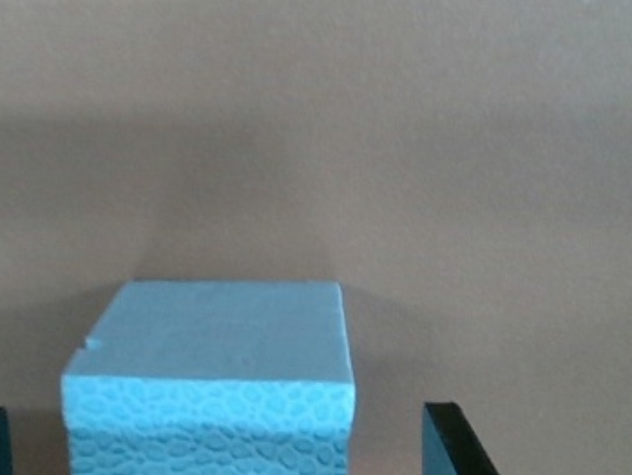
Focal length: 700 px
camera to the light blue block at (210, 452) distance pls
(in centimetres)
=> The camera is 14.4 cm from the light blue block at (210, 452).
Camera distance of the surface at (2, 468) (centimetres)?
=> Approximately 14.6 cm.
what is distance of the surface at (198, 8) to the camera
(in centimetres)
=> The camera is 17.6 cm from the surface at (198, 8).
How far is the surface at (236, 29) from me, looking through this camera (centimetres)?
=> Looks like 17.8 cm.
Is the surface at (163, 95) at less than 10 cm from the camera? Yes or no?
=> No.
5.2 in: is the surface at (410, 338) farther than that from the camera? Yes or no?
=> Yes.
